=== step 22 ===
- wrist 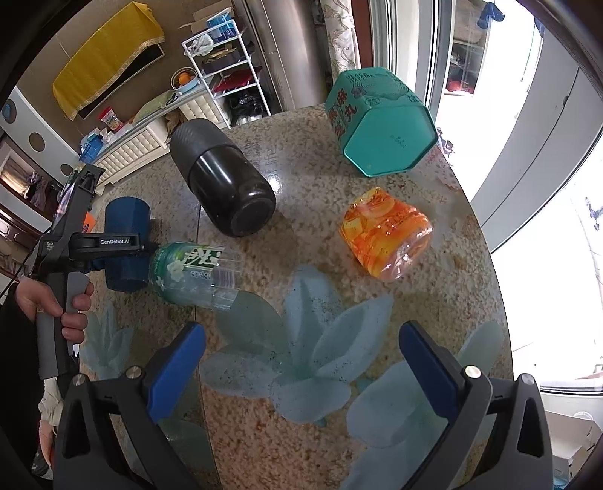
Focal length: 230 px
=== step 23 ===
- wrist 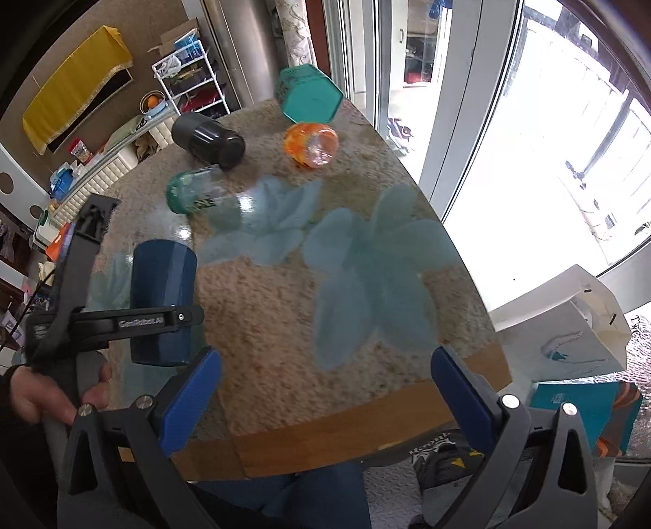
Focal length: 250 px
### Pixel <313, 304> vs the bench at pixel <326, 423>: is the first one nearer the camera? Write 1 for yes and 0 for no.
0

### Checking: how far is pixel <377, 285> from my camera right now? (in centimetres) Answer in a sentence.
Its depth is about 26.8 centimeters.

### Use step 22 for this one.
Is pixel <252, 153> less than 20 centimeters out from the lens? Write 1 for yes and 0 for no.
0

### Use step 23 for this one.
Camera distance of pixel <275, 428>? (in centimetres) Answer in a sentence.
The camera is 22.3 centimeters from pixel <275, 428>.

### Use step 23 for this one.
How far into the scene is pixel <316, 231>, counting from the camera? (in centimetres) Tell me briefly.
Estimated at 29.9 centimeters.

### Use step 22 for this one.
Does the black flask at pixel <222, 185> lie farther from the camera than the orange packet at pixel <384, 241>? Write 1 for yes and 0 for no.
1

